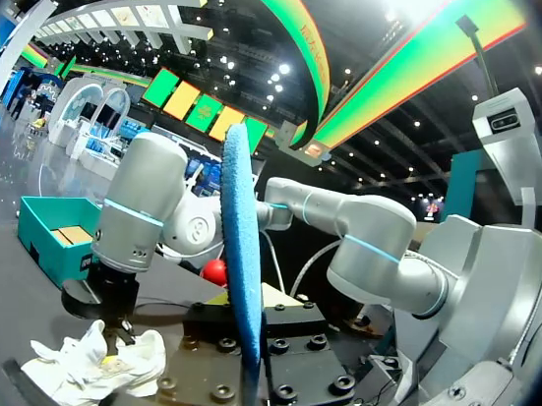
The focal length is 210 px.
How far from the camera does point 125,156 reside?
0.234 metres

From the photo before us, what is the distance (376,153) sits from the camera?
7.128m

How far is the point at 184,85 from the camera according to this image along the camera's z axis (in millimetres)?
6438

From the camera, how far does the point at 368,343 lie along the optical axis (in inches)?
96.45

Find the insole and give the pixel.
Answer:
[239, 299]

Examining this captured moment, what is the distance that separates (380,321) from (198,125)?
7.950 metres

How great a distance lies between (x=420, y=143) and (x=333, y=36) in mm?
4313

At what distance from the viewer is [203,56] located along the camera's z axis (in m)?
5.503

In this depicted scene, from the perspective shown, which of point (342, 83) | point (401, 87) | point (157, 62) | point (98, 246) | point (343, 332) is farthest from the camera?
point (157, 62)

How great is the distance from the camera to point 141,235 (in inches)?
8.83

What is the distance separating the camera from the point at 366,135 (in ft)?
20.965

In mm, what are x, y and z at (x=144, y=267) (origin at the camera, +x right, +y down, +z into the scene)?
(-170, 87, 234)

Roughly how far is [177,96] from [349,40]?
6.073 metres

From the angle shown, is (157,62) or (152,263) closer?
(152,263)

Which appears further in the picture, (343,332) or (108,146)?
(108,146)

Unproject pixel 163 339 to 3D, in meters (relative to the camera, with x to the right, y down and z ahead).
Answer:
(-0.286, 0.370, 0.418)

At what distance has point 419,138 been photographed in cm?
517.6

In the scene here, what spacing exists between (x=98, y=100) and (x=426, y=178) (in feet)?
36.753
